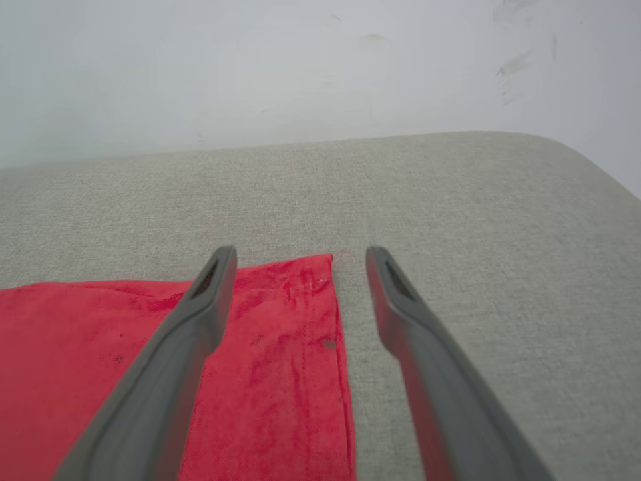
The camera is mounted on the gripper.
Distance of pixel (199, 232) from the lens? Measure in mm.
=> 242 mm
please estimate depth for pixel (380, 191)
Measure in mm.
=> 279 mm
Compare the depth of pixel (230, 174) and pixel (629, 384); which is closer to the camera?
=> pixel (629, 384)
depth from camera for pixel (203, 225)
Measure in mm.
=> 248 mm
